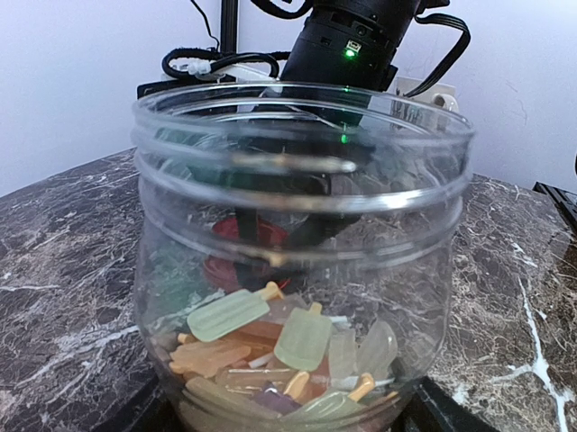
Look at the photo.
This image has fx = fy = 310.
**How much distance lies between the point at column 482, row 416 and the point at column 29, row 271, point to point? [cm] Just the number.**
31.7

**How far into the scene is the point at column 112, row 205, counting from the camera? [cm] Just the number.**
29.7

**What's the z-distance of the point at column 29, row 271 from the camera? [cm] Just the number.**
18.9

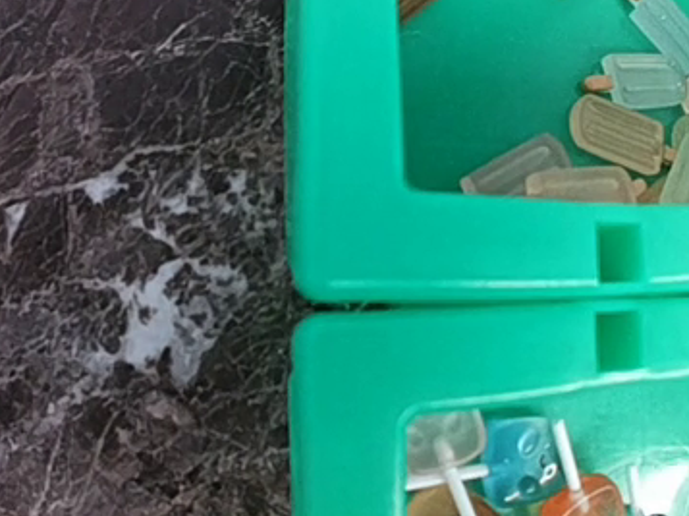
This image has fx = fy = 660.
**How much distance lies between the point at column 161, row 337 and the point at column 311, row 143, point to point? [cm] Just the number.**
9.8

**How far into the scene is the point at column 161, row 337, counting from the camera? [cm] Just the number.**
14.8

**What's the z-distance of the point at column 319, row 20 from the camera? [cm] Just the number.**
6.5

